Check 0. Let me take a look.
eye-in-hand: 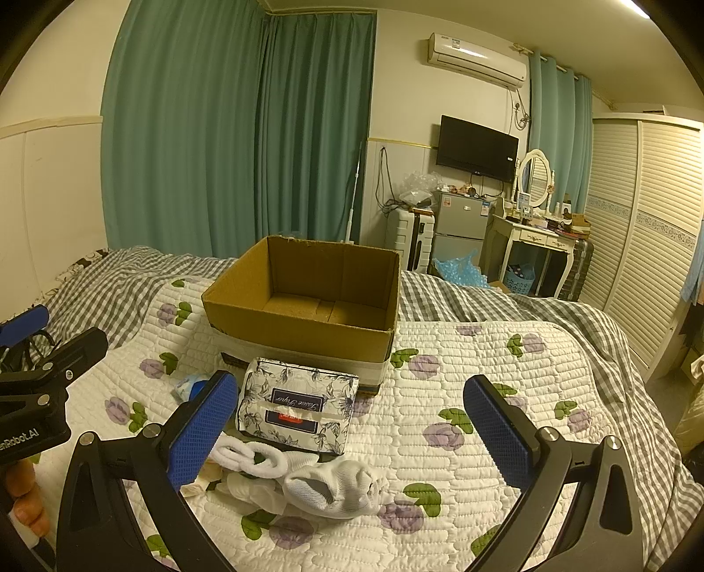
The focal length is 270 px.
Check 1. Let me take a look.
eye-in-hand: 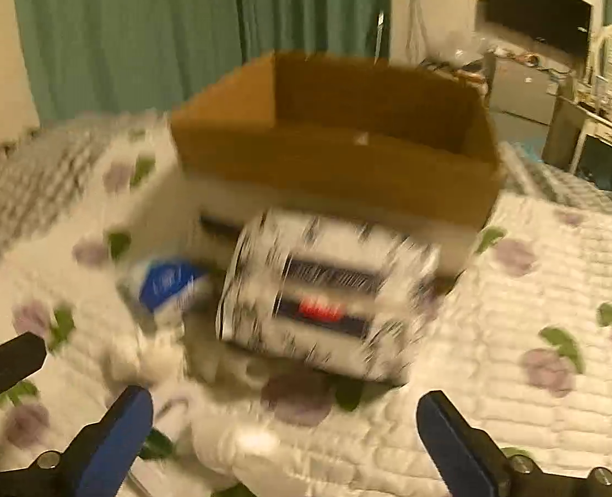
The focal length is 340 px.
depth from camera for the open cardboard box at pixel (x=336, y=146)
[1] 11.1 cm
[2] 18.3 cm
2
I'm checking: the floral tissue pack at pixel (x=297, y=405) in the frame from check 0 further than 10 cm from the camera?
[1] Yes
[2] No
1
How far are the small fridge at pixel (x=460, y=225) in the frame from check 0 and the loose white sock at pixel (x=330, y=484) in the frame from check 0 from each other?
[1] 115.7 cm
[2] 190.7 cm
2
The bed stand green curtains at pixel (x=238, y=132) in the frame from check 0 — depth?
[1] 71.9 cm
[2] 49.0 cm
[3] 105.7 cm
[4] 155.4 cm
4
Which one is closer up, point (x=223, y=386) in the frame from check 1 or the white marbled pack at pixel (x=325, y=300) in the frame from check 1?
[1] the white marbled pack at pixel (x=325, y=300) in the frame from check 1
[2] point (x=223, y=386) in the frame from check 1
1
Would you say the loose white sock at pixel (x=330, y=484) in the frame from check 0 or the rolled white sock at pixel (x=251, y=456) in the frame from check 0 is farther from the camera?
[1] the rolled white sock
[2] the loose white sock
1
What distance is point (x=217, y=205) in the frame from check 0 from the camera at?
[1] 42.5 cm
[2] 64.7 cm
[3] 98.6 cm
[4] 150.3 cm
4
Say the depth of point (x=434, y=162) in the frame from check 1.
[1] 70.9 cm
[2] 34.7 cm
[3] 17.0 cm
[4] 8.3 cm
3
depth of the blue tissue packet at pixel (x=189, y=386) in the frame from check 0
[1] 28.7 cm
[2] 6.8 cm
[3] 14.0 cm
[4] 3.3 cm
1
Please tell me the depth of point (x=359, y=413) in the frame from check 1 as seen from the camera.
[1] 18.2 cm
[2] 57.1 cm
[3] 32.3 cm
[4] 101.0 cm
1
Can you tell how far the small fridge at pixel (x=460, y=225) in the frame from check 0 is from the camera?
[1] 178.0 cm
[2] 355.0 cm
1
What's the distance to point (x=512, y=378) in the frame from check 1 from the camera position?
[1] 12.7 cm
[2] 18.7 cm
2
